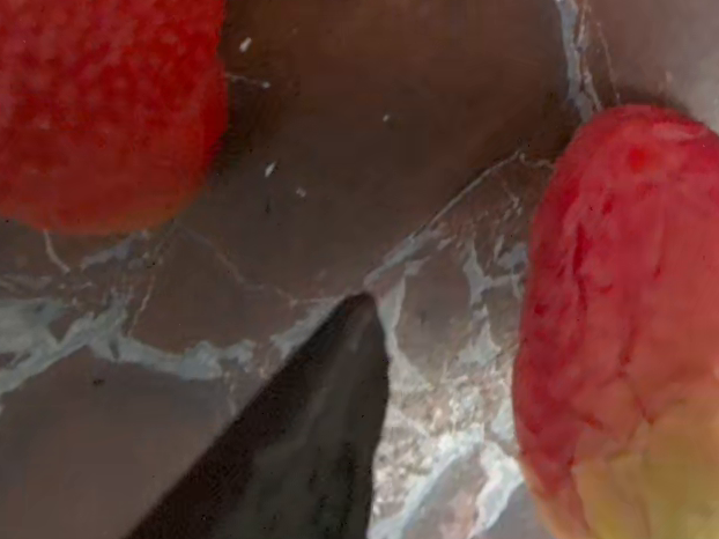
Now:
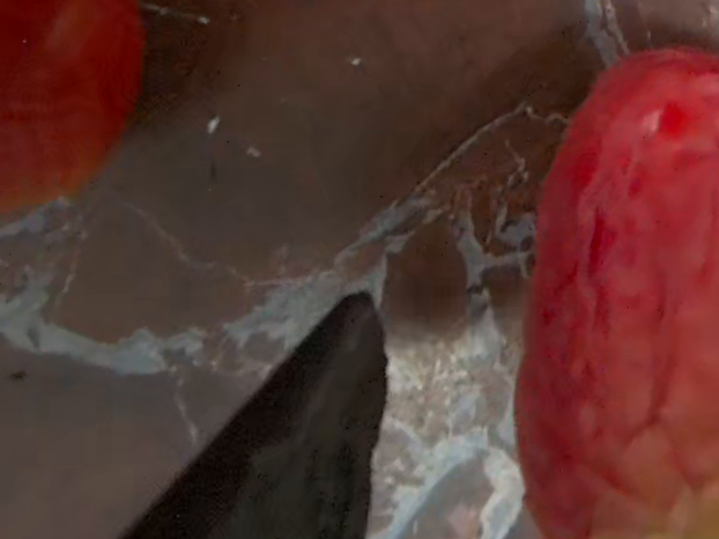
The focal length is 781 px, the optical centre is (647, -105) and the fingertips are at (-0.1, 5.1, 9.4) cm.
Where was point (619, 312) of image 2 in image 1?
[595, 297]
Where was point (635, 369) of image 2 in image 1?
[606, 337]
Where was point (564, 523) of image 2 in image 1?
[552, 458]
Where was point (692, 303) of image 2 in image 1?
[649, 291]
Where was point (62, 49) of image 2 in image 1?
[195, 102]
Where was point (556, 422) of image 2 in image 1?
[546, 384]
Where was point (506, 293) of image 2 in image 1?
[501, 309]
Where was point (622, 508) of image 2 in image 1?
[596, 439]
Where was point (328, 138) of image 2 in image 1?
[362, 180]
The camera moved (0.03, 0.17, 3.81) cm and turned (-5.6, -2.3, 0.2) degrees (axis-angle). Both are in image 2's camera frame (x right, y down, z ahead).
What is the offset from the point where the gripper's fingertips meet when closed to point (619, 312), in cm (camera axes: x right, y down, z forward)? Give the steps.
In image 1: (595, 297)
Lens distortion: small
Corrected for the turn = (595, 297) rotated by (5.6, 2.3, -0.2) degrees = (629, 204)
Parallax in y = 204 - 312 = -108 px
Pixels from centre = 204 - (-105) = 309 px
Depth = (focal length · move down - pixels from centre · move ahead) / parallax = (781 · 0.17 - 309 · 3.81) / (-108) = (132.77 - 1177.29) / (-108) = -1044.52 / (-108) = 9.7 cm
Right of the camera ≈ -0.3 cm
Down from the camera ≈ 4.9 cm
From the fingertips = (right, down, depth) - fingertips = (-0.3, 4.9, 9.7) - (-0.1, 5.1, 9.4) = (-0.2, -0.2, 0.3) cm
Between the fingers? yes
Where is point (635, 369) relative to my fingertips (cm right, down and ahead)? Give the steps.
In image 1: (606, 337)
Lens distortion: small
Corrected for the turn = (606, 337) rotated by (5.6, 2.3, -0.2) degrees = (640, 241)
Parallax in y = 241 - 369 = -128 px
Pixels from centre = 241 - (-105) = 346 px
Depth = (focal length · move down - pixels from centre · move ahead) / parallax = (781 · 0.17 - 346 · 3.81) / (-128) = (132.77 - 1318.26) / (-128) = -1185.49 / (-128) = 9.3 cm
Right of the camera ≈ -0.1 cm
Down from the camera ≈ 5.3 cm
From the fingertips = (right, down, depth) - fingertips = (-0.1, 5.3, 9.3) - (-0.1, 5.1, 9.4) = (0.0, 0.2, -0.1) cm
Between the fingers? yes
